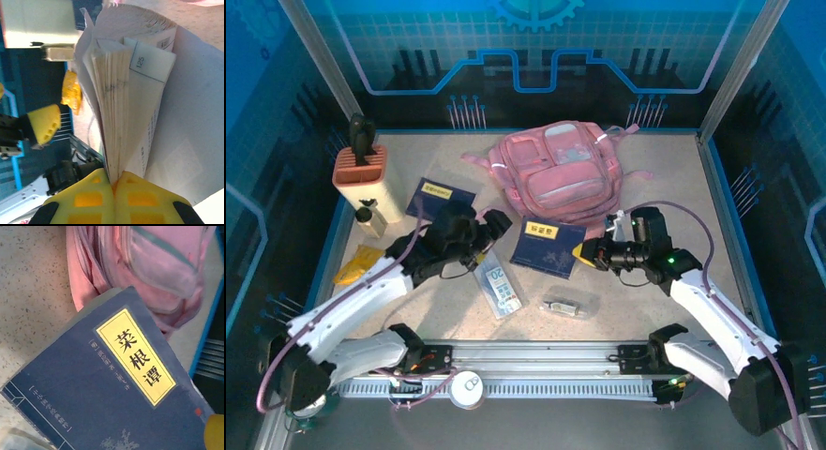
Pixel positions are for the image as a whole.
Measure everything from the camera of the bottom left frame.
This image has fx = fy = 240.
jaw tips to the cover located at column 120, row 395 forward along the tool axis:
8.6 cm
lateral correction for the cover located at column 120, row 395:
Right
